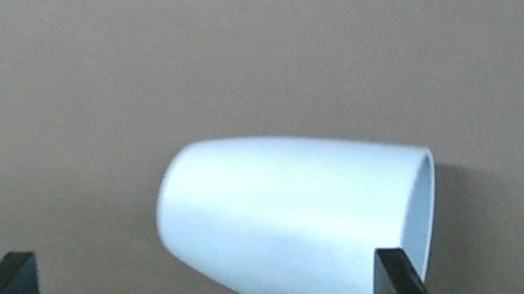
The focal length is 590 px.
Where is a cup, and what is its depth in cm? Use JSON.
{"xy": [294, 225], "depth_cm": 21.6}
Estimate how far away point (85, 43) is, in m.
0.337
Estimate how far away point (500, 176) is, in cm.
26.0
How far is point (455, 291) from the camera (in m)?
0.265
